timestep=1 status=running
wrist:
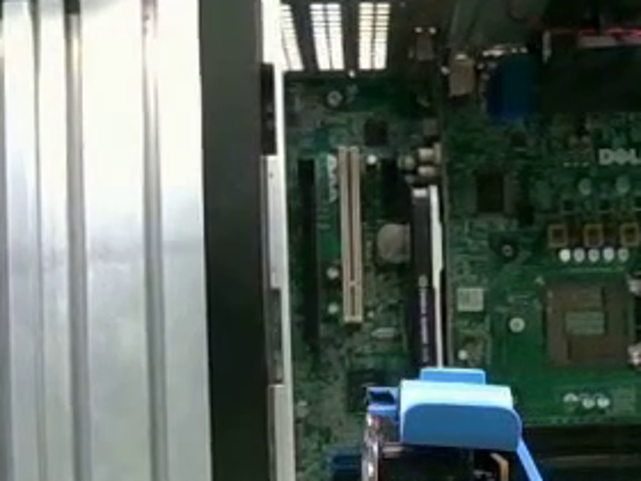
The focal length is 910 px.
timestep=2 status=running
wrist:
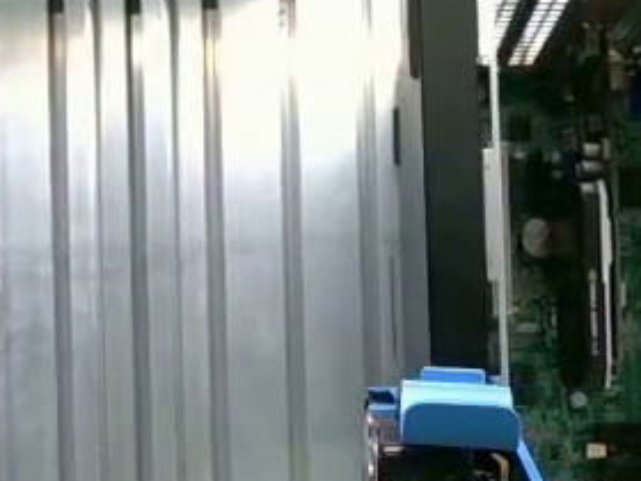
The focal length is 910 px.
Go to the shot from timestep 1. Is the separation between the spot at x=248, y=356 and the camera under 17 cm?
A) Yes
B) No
B
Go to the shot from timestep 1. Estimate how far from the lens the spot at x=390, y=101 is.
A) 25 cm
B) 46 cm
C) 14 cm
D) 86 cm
B
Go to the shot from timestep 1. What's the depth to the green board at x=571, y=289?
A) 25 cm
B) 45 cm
B
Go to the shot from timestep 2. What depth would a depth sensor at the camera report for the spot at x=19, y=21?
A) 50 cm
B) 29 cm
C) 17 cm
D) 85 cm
A
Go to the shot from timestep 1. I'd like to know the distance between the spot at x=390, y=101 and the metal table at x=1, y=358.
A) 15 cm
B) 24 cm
B
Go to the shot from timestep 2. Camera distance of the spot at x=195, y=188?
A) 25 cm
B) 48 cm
B
